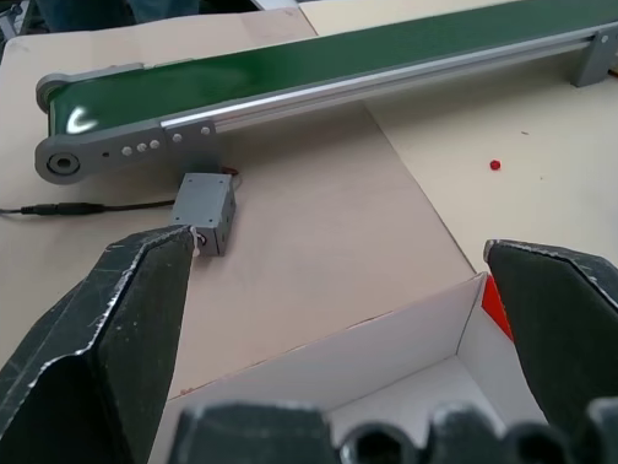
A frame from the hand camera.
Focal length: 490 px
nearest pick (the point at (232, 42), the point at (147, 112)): The point at (147, 112)
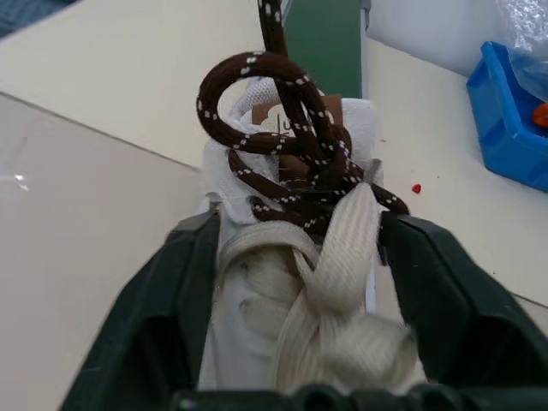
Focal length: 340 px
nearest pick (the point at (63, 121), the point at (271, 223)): The point at (271, 223)
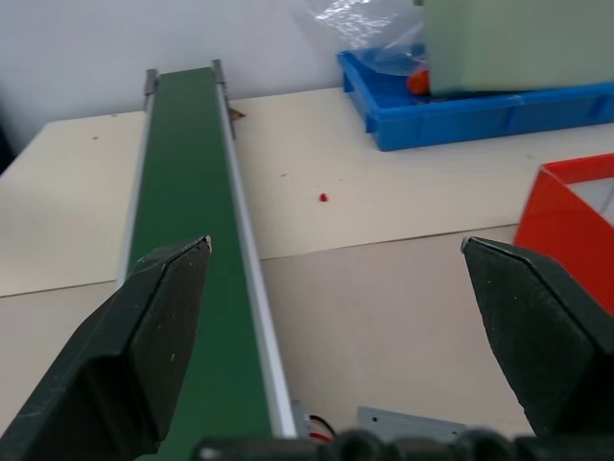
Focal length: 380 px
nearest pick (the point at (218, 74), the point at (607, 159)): The point at (607, 159)
